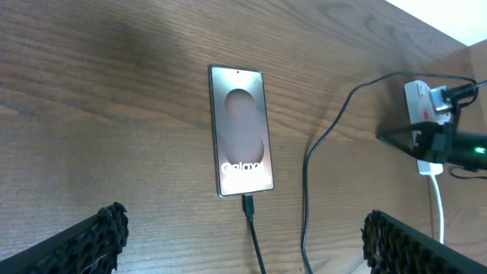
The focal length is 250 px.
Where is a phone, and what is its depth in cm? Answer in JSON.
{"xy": [239, 110], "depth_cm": 32.2}
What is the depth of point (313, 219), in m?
0.36
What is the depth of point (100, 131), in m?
0.24
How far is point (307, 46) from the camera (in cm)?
41.7
